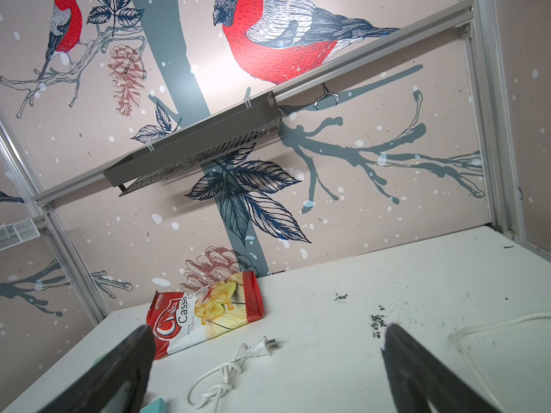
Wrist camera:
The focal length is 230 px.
Compute the depth of the spot at pixel [287, 229] in camera coordinates.
a) 65 cm
b) 93 cm
Answer: a
How do the spot at pixel [183, 94] and the spot at pixel [165, 332] compare, which is closer to the camera?
a) the spot at pixel [165, 332]
b) the spot at pixel [183, 94]
Answer: a
How far from the camera would you say the spot at pixel [34, 362] is?
a) 63 cm
b) 41 cm
Answer: a
In terms of distance to the camera, which is greater: the spot at pixel [183, 357] or the spot at pixel [198, 167]?
a) the spot at pixel [183, 357]
b) the spot at pixel [198, 167]
Answer: b
i need the depth for the spot at pixel [437, 263]
a) 78 cm
b) 28 cm
c) 47 cm
Answer: c
Find the distance between the spot at pixel [287, 229] and the spot at pixel [34, 362].
a) 78 cm
b) 38 cm
Answer: a
What's the spatial distance between the spot at pixel [183, 94] and the spot at pixel [437, 263]?
a) 44 cm
b) 69 cm
c) 110 cm
d) 27 cm
Answer: b
